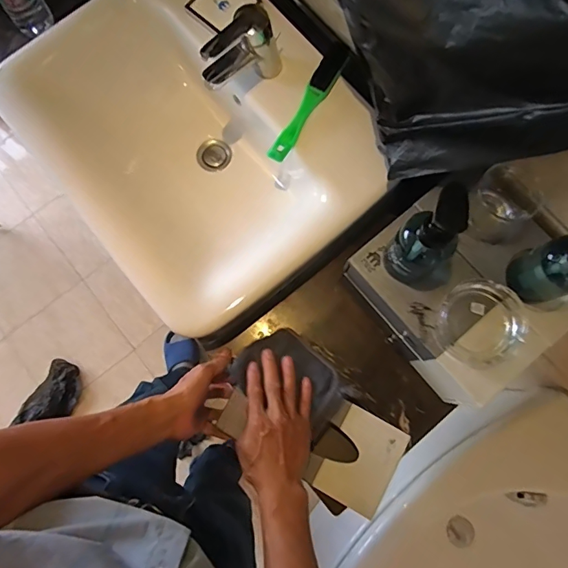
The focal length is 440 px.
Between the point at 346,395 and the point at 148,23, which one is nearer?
the point at 346,395

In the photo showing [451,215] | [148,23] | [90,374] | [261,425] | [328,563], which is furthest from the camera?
[90,374]

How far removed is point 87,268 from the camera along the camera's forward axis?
1469 mm

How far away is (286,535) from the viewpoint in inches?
18.43

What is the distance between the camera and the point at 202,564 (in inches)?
14.54

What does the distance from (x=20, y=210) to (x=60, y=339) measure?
1.716 feet

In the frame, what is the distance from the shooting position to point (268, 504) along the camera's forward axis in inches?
19.64

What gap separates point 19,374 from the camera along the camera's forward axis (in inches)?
54.07

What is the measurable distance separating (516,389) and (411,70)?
0.705 m

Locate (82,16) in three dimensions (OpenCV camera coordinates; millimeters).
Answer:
(-316, -420, 699)

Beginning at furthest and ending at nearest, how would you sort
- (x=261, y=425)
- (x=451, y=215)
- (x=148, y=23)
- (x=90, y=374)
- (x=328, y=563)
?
1. (x=90, y=374)
2. (x=328, y=563)
3. (x=148, y=23)
4. (x=261, y=425)
5. (x=451, y=215)

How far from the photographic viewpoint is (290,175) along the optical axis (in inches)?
28.93

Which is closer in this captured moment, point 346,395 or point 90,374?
point 346,395

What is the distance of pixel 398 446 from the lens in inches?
23.71

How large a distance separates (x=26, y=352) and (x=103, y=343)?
0.238 metres

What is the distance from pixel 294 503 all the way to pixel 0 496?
29.0 cm

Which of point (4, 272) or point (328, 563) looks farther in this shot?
point (4, 272)

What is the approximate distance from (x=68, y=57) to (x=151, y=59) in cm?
13.0

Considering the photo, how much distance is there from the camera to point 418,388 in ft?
2.245

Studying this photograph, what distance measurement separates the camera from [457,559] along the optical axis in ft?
4.301

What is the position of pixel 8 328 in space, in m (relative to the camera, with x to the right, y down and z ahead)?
(-0.894, 0.144, 1.445)

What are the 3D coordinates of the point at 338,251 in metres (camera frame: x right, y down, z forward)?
(0.088, -0.053, 0.727)

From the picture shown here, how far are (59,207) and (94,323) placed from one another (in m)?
0.430
